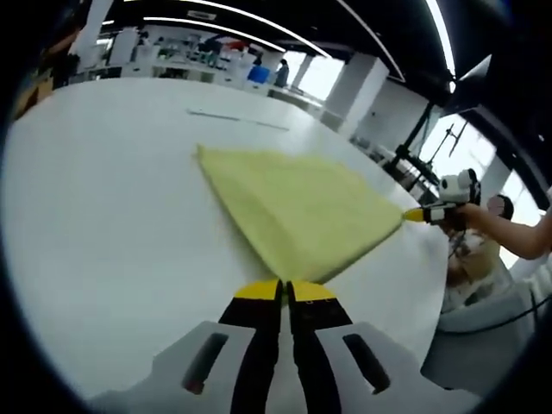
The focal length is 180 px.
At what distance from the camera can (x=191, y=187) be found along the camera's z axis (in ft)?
0.578

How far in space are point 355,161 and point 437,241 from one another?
37.3cm

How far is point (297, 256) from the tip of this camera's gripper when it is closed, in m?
0.038

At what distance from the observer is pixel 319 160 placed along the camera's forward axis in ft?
1.281

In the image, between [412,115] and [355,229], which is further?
[412,115]

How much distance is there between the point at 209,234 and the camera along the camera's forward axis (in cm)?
14.4

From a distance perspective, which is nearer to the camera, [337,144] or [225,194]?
[225,194]

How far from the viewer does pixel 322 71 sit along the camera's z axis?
461.2 centimetres

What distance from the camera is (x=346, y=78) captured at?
138.78 inches

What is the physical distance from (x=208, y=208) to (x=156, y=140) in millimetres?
158

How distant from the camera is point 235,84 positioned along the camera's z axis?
1893mm

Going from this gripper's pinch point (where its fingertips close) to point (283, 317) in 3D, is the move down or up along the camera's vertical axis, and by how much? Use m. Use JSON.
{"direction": "down", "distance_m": 0.032}

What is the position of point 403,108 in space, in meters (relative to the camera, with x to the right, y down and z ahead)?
(3.099, -2.448, 3.536)

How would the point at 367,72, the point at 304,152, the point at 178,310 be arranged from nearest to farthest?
the point at 178,310 < the point at 304,152 < the point at 367,72

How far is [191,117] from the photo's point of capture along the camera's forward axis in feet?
1.049

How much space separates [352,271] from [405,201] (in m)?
0.468

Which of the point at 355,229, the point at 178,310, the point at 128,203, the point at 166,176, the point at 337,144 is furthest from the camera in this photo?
the point at 337,144

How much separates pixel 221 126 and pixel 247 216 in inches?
9.90

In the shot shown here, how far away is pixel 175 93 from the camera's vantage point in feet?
1.413

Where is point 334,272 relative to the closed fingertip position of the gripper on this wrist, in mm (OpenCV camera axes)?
(52, 18, 40)

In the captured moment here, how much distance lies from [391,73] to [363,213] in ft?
17.739

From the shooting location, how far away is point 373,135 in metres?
4.224

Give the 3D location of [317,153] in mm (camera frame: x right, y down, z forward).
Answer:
(84, -120, 437)

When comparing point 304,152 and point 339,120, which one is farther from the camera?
point 339,120

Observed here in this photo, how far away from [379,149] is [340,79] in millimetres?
2881

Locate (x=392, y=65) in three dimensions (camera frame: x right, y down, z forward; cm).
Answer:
(260.6, -330.8, 287.4)

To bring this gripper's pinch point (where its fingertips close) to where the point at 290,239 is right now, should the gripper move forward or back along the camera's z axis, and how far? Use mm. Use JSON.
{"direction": "forward", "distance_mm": 48}
